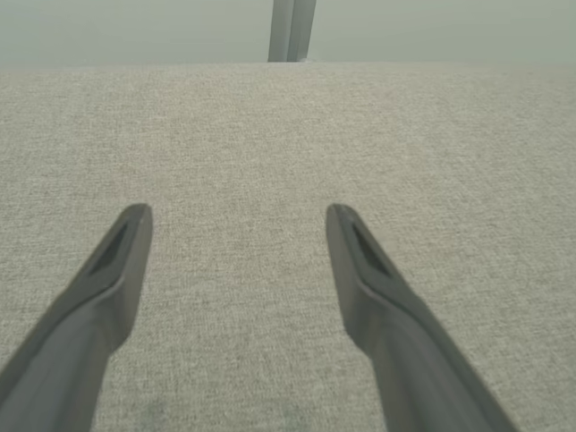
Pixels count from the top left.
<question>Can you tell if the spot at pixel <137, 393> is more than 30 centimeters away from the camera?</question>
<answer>no</answer>
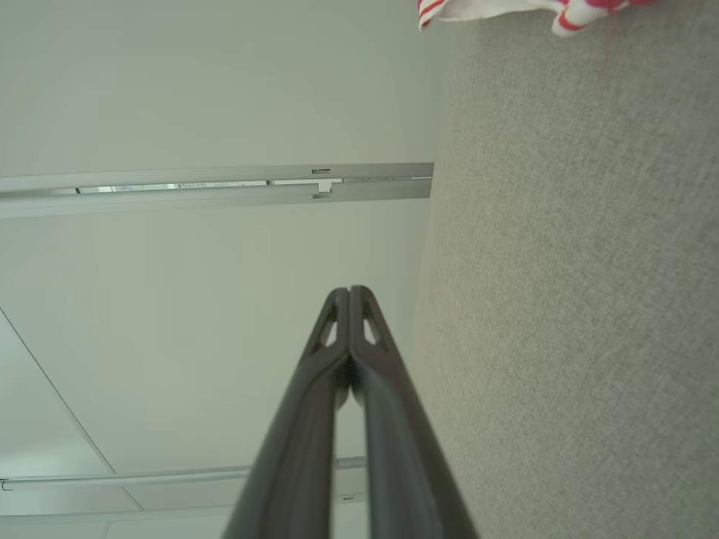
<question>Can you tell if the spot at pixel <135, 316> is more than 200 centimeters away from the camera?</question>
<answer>no</answer>
